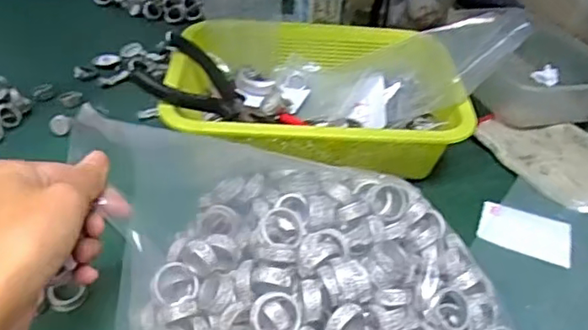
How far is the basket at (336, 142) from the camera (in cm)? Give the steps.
Opposite edges: (169, 60), (478, 119)
Real size ~ 31.0 cm
Apparent size = sqrt((478 - 169)**2 + (119 - 60)**2) = 315 px
Focal length ~ 570 px
Distance from the camera = focal length * real size / apparent size = 570 * 31.0 / 315 = 56.1 cm
